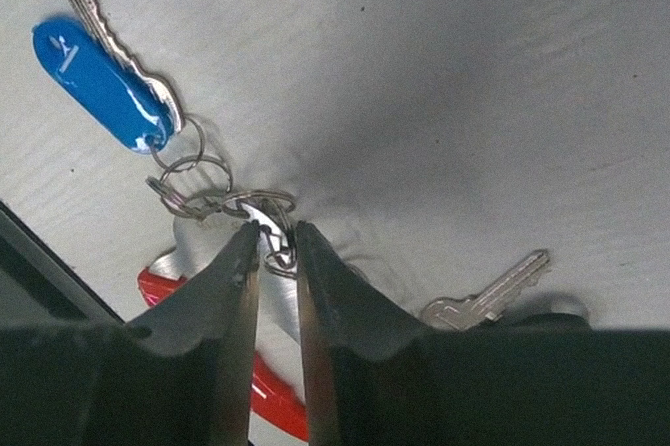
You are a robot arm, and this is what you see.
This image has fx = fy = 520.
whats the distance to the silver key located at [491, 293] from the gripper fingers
Approx. 6.9cm.

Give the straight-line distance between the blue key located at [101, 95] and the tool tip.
Approx. 6.5cm.

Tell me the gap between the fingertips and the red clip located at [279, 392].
Approx. 10.6cm.

